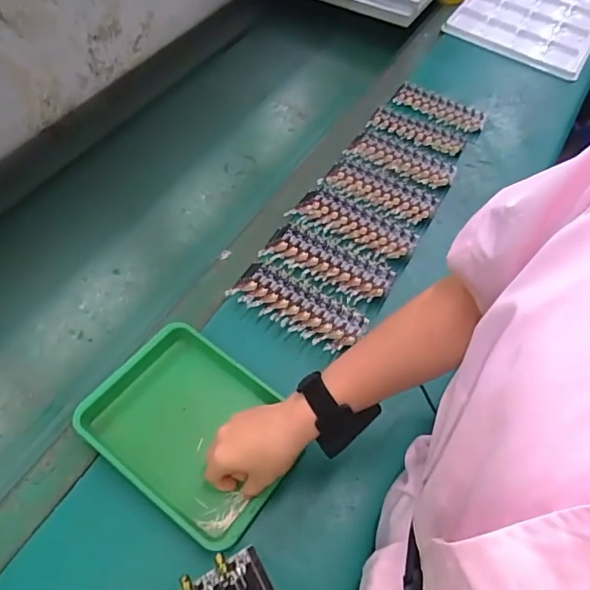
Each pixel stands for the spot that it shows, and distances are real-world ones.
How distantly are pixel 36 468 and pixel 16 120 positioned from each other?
22.45 inches

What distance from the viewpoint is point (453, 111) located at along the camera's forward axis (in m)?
0.863

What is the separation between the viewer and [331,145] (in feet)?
2.629

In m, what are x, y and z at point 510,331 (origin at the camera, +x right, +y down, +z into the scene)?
(0.112, 0.019, 0.252)

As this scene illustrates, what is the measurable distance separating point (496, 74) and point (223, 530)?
0.915 metres

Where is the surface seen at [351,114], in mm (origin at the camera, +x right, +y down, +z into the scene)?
(102, -325, 873)

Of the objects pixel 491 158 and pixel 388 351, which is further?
pixel 491 158

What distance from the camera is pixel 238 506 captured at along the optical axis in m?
0.499

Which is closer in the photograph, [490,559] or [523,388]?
[490,559]

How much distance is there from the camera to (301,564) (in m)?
0.465

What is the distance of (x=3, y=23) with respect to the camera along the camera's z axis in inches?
27.77

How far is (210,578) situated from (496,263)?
0.265m

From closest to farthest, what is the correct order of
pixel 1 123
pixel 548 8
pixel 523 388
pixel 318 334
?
1. pixel 523 388
2. pixel 318 334
3. pixel 1 123
4. pixel 548 8

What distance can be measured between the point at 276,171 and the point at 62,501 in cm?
56.7

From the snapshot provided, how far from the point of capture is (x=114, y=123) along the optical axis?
34.61 inches

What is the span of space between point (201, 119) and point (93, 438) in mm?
646

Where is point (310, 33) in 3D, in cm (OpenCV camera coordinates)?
(3.3, -55.6, 102.9)

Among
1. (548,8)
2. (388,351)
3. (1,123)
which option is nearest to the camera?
(388,351)

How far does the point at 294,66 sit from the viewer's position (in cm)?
100.7

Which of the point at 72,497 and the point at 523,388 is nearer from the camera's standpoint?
the point at 523,388

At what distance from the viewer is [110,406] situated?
535mm

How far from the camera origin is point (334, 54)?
1.032 m

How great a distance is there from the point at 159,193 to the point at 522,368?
80.1cm
